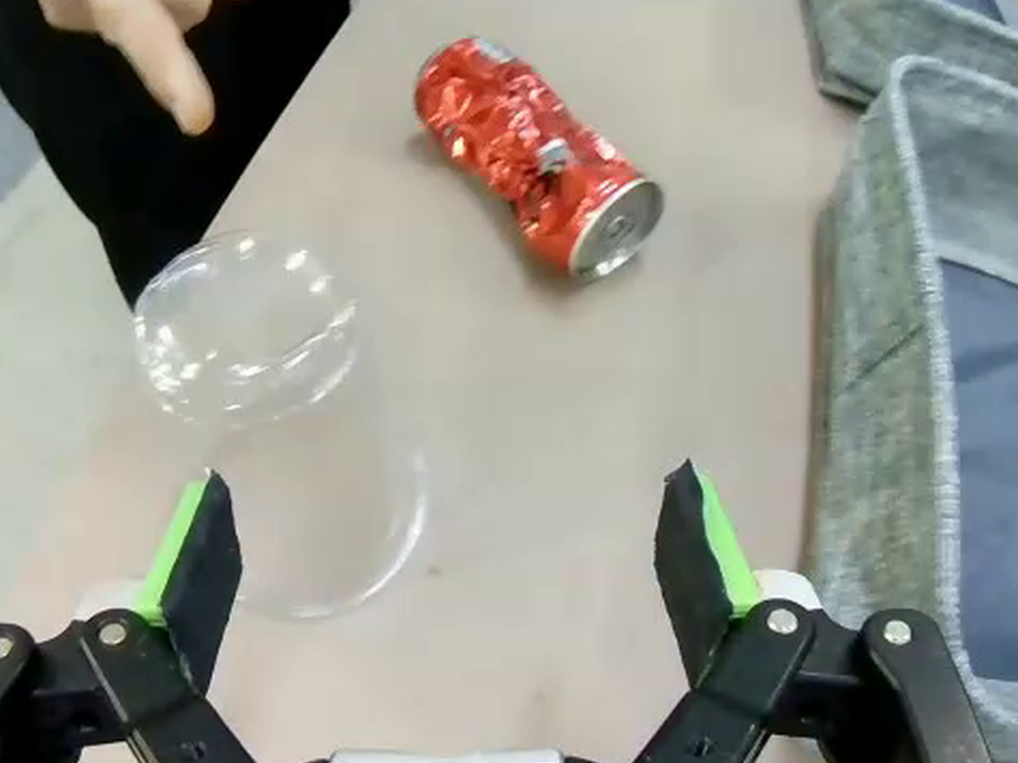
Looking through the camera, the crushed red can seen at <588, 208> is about 29.0 cm away.
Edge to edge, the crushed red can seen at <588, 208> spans 4.8 cm.
